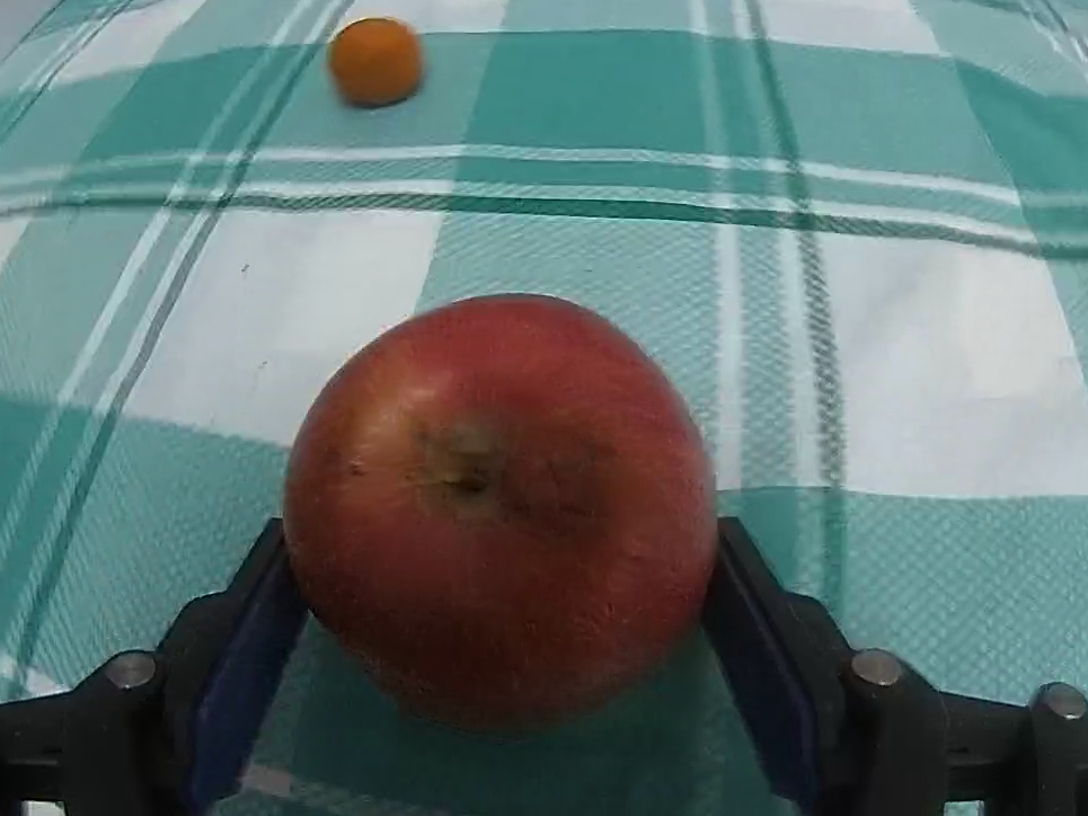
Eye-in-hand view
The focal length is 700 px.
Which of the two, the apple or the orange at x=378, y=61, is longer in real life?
apple
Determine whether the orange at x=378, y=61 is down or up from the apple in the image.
up
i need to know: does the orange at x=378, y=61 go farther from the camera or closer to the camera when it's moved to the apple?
closer
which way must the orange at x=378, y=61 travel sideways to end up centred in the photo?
right
